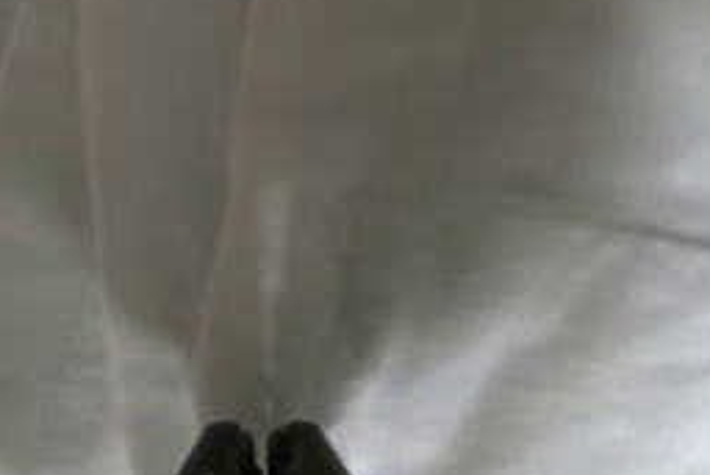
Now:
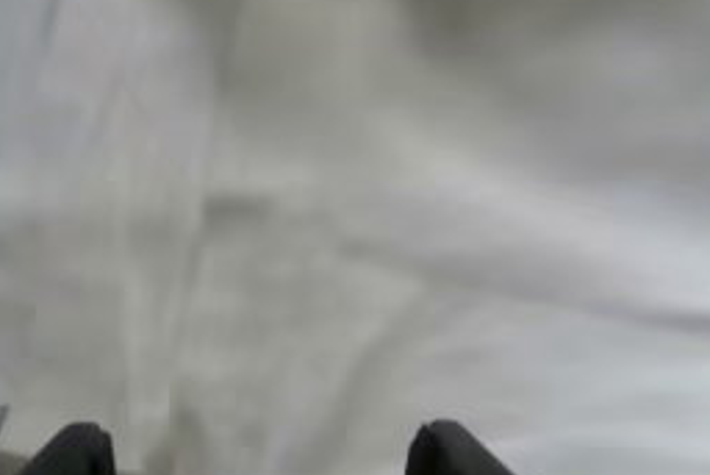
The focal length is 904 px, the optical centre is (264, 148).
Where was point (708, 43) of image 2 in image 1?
out of view
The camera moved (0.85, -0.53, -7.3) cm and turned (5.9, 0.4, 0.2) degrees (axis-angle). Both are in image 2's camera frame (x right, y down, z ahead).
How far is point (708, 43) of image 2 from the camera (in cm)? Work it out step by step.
Same point in image 1: out of view, so can't triangulate
Depth: about 15.4 cm
